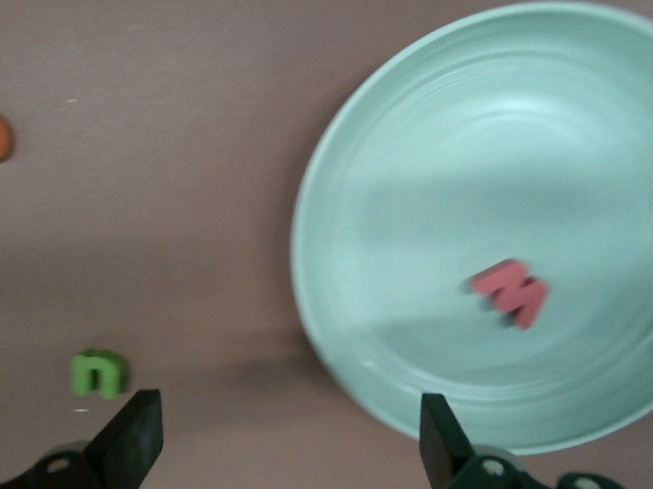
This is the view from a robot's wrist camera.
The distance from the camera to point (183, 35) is 19.5 cm.
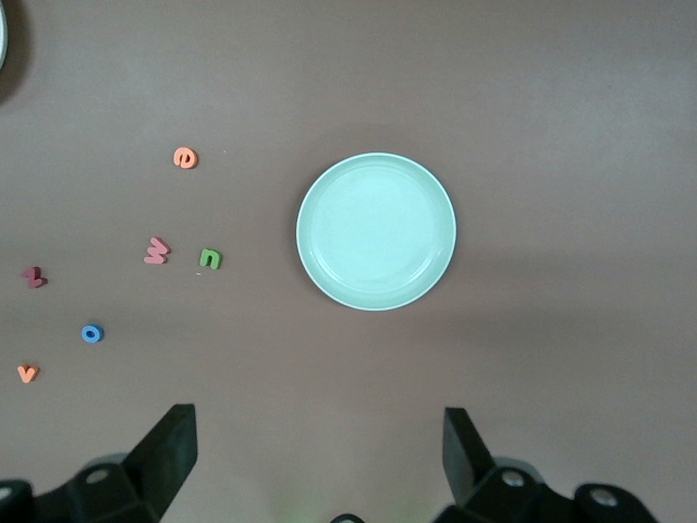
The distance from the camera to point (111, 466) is 11.2 cm.
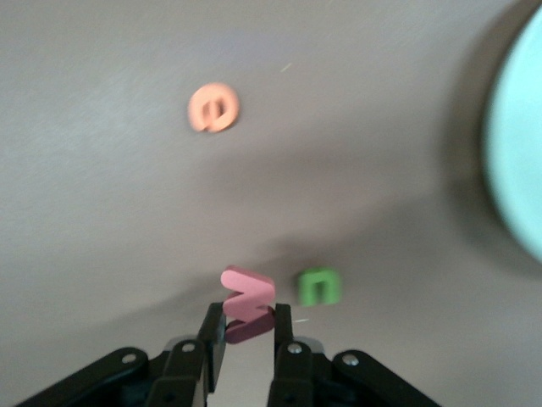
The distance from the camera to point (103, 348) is 21.8 cm.
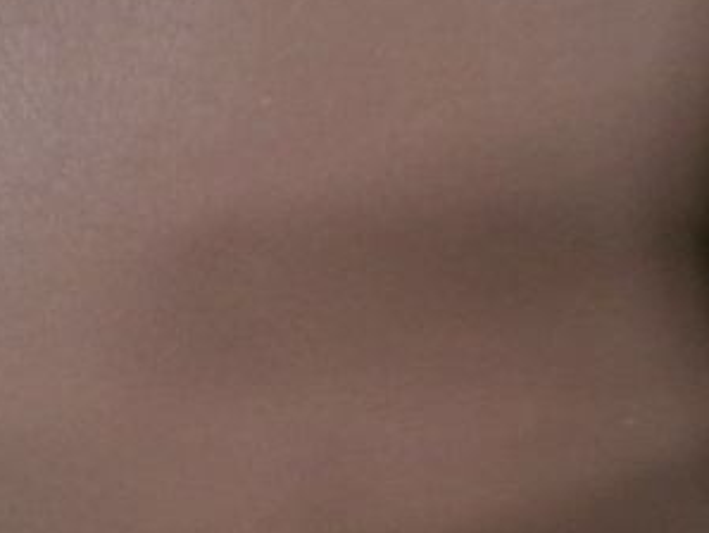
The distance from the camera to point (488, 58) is 15.5 cm.
